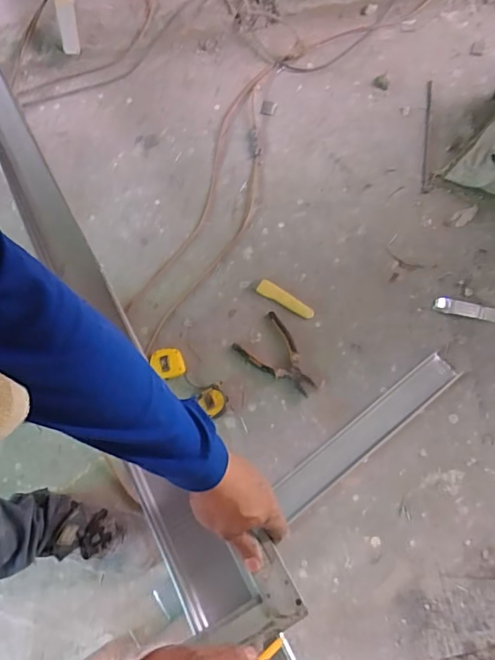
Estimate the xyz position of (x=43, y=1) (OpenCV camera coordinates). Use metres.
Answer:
(-0.504, -0.814, 1.209)

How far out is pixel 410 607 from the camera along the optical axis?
0.882 metres

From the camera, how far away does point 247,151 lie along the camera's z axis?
1200 mm

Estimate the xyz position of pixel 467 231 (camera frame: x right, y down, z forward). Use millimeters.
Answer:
(503, -226, 1117)

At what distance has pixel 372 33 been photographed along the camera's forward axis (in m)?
1.324

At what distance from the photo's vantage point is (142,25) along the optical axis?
126.6 cm

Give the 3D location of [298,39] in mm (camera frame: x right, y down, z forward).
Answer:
(132, -759, 1275)

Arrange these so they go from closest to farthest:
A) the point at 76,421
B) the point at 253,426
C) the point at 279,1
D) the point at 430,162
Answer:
the point at 76,421 < the point at 253,426 < the point at 430,162 < the point at 279,1

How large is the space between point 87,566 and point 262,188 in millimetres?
880

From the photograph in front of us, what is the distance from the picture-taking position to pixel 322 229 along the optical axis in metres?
1.130

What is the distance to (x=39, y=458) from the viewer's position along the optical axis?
102.9 centimetres

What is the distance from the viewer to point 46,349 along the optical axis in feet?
0.971

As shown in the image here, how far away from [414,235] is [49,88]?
1019 mm

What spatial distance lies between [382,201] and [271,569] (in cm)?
90.4

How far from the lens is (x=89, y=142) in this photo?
48.26 inches

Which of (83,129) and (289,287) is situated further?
(83,129)

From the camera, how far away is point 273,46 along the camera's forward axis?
1287mm

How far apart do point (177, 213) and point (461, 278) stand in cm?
66.4

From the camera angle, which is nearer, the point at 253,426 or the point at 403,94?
the point at 253,426

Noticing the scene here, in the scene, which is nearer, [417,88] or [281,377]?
[281,377]

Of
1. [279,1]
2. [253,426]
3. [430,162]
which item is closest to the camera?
[253,426]

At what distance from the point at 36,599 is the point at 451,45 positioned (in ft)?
5.320

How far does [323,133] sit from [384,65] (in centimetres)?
27.5
